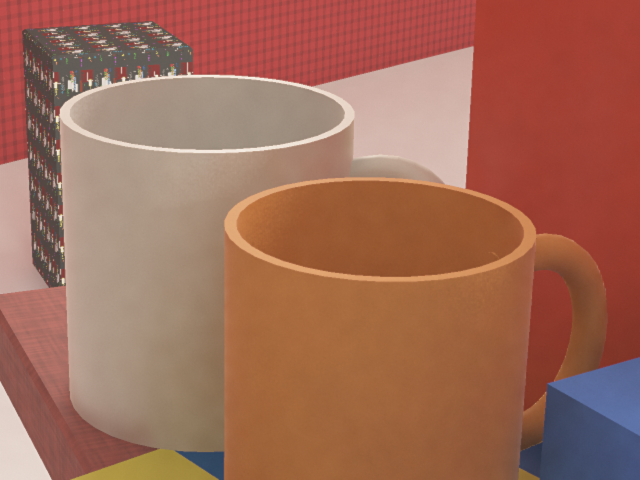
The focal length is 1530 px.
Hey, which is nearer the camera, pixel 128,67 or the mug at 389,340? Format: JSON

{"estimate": "mug at 389,340"}

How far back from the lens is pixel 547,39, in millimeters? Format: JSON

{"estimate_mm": 447}

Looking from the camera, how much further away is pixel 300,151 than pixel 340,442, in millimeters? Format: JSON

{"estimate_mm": 77}

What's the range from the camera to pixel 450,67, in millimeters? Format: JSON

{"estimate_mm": 3871}

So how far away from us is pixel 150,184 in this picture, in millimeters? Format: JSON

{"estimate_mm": 437}

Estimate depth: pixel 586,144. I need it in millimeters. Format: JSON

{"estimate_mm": 444}

